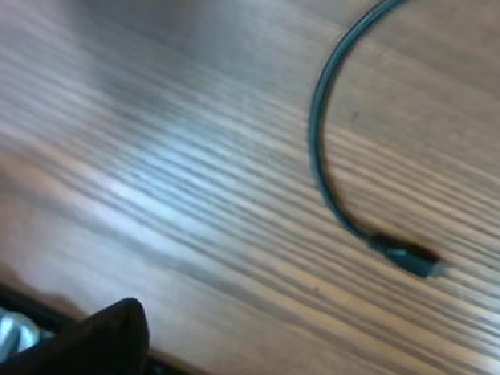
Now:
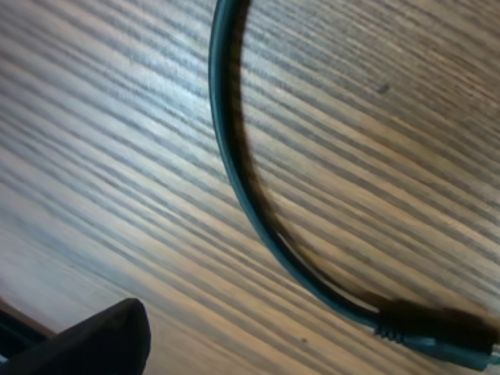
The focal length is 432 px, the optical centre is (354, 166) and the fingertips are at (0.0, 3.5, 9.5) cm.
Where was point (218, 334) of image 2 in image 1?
[254, 298]
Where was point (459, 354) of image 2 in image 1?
[417, 262]
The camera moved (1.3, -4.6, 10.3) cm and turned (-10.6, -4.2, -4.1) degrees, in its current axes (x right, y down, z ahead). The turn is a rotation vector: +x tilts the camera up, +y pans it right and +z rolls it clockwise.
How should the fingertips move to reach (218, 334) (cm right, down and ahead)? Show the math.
Match in image 1: (254, 298)
Lens distortion: small
Corrected for the turn = (254, 298) rotated by (10.6, 4.2, 4.1) degrees = (284, 207)
Shift in y = 207 − 334 = -127 px
Pixels from centre = 207 − 166 = 41 px
Depth = (focal length × move down − pixels from centre × move ahead) ÷ shift = (432 × (-4.6) − 41 × 10.3) ÷ (-127) = (-1987.2 − 422.3) ÷ (-127) = -2409.5 ÷ (-127) = 19.0 cm
Right of the camera ≈ -6.1 cm
Down from the camera ≈ 7.5 cm
Offset = (right, down, depth) − fingertips = (-6.1, 7.5, 19.0) − (0.0, 3.5, 9.5) = (-6.1, 4.0, 9.5) cm
Would the fingertips close on that exact spot? no
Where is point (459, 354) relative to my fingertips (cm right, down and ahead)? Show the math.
Match in image 1: (417, 262)
Lens distortion: small
Corrected for the turn = (417, 262) rotated by (10.6, 4.2, 4.1) degrees = (444, 187)
Shift in y = 187 − 354 = -167 px
Pixels from centre = 187 − 166 = 21 px
Depth = (focal length × move down − pixels from centre × move ahead) ÷ shift = (432 × (-4.6) − 21 × 10.3) ÷ (-167) = (-1987.2 − 216.3) ÷ (-167) = -2203.5 ÷ (-167) = 13.2 cm
Right of the camera = (x − centre x) × depth ÷ focal length = (459 − 354) × 13.2 ÷ 432 = 3.2 cm
Down from the camera = (y − centre y) × depth ÷ focal length = (354 − 166) × 13.2 ÷ 432 = 5.7 cm
Offset = (right, down, depth) − fingertips = (3.2, 5.7, 13.2) − (0.0, 3.5, 9.5) = (3.2, 2.2, 3.7) cm
Would the fingertips close on that exact spot? no
